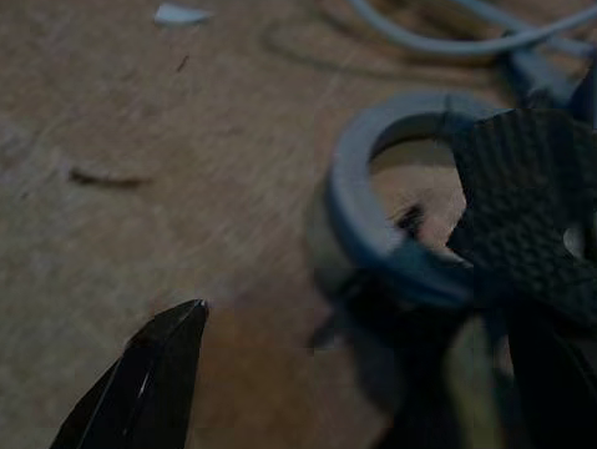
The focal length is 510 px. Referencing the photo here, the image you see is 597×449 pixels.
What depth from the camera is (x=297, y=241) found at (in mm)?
133

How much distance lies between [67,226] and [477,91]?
0.462 feet

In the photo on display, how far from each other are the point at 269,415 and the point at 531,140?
7.6cm

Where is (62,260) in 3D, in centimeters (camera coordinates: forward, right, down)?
(12.7, -5.9, 0.9)

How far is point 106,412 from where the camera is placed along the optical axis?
0.072 m

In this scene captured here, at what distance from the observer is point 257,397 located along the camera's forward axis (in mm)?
109

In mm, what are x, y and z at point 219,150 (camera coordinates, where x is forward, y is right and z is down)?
(151, -23, -22)

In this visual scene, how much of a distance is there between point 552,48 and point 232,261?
14.4cm

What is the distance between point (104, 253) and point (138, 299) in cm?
1.7

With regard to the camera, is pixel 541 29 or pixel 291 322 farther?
pixel 541 29

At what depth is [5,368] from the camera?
0.357ft

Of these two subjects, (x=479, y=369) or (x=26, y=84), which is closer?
(x=479, y=369)

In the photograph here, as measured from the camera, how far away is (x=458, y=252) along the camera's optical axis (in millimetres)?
92

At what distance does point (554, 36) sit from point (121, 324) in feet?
0.575

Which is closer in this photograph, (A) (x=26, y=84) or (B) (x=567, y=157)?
(B) (x=567, y=157)

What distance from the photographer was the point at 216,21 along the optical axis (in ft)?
0.615

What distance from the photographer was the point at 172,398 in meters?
0.086

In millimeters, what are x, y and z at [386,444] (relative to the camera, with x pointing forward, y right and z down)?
(104, 19, 46)

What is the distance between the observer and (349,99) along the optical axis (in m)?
0.168

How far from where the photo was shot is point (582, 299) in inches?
3.31

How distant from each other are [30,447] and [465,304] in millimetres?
96
